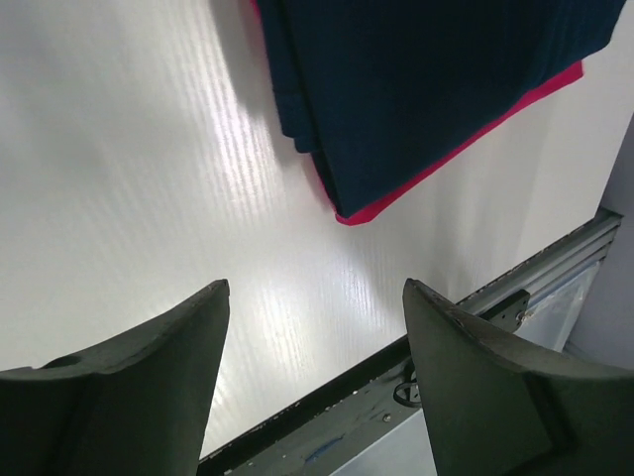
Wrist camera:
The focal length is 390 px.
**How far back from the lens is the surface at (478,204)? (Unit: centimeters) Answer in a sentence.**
Along the camera's viewing axis, the surface at (478,204) is 34.8 centimeters out.

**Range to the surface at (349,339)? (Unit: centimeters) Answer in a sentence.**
Along the camera's viewing axis, the surface at (349,339) is 33.8 centimeters out.

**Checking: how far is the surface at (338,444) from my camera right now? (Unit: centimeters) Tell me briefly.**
The depth of the surface at (338,444) is 41.1 centimeters.

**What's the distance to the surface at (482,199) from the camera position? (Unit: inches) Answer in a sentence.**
From the viewpoint of this photo, the surface at (482,199) is 13.7 inches away.

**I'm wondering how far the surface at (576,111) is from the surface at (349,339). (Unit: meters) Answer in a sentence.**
The direct distance between the surface at (349,339) and the surface at (576,111) works out to 0.303 meters.

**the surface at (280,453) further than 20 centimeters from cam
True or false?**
True

